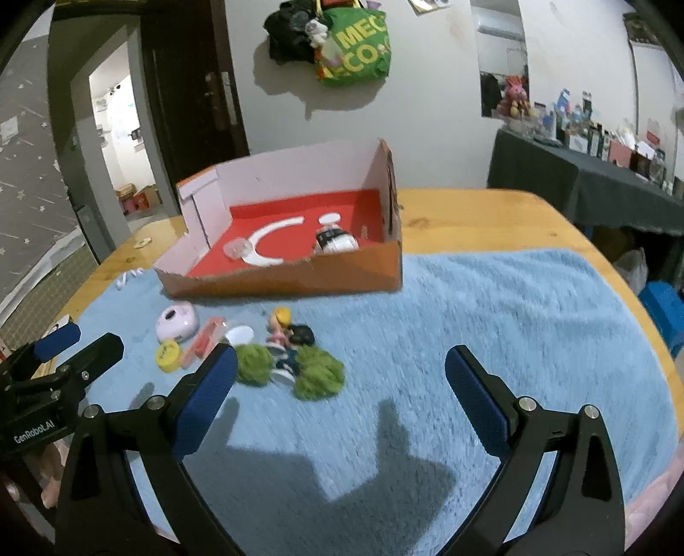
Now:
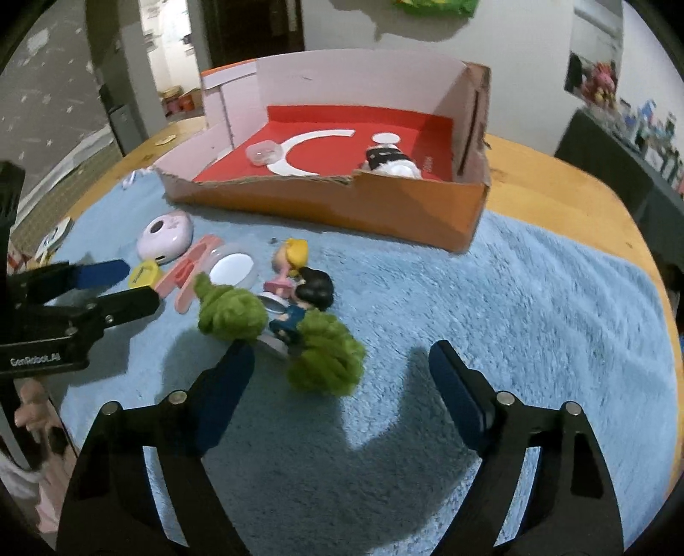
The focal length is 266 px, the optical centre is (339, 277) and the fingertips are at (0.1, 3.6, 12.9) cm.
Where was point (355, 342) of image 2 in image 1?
[335, 360]
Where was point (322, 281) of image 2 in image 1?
[305, 330]
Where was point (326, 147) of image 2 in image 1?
[284, 236]
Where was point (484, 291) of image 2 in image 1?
[419, 310]
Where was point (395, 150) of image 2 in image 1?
[337, 229]
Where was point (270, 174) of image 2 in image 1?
[249, 265]
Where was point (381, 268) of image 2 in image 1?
[343, 314]
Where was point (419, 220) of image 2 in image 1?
[361, 277]
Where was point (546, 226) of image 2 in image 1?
[467, 249]
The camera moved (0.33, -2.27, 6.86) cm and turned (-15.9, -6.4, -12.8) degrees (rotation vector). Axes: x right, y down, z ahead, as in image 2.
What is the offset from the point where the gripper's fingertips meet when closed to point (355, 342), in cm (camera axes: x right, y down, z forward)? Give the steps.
In image 1: (335, 360)
Lens distortion: small
Corrected for the turn = (335, 360) rotated by (15.9, 6.4, 12.8) degrees = (355, 285)
Parallax in y = 285 − 342 = -57 px
Pixels from centre = 285 − 277 = 8 px
Depth = (focal length × move down − pixels from centre × move ahead) ÷ parallax = (266 × (-2.27) − 8 × 6.86) ÷ (-57) = (-603.82 − 54.88) ÷ (-57) = -658.7 ÷ (-57) = 11.6 cm
Right of the camera = (x − centre x) × depth ÷ focal length = (355 − 339) × 11.6 ÷ 266 = 0.7 cm
Down from the camera = (y − centre y) × depth ÷ focal length = (342 − 277) × 11.6 ÷ 266 = 2.8 cm
Offset = (right, down, depth) − fingertips = (0.7, 2.8, 11.6) − (0.1, 3.6, 12.9) = (0.6, -0.8, -1.3) cm
Between the fingers? maybe
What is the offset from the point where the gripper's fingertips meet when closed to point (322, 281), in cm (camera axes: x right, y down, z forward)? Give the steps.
In image 1: (305, 330)
Lens distortion: small
Corrected for the turn = (305, 330) rotated by (15.9, 6.4, 12.8) degrees = (333, 250)
Parallax in y = 250 − 281 = -31 px
Pixels from centre = 250 − 277 = -27 px
Depth = (focal length × move down − pixels from centre × move ahead) ÷ parallax = (266 × (-2.27) − (-27) × 6.86) ÷ (-31) = (-603.82 − (-185.22)) ÷ (-31) = -418.6 ÷ (-31) = 13.5 cm
Right of the camera = (x − centre x) × depth ÷ focal length = (322 − 339) × 13.5 ÷ 266 = -0.9 cm
Down from the camera = (y − centre y) × depth ÷ focal length = (281 − 277) × 13.5 ÷ 266 = 0.2 cm
Offset = (right, down, depth) − fingertips = (-0.9, 0.2, 13.5) − (0.1, 3.6, 12.9) = (-1.0, -3.4, 0.6) cm
Between the fingers? no
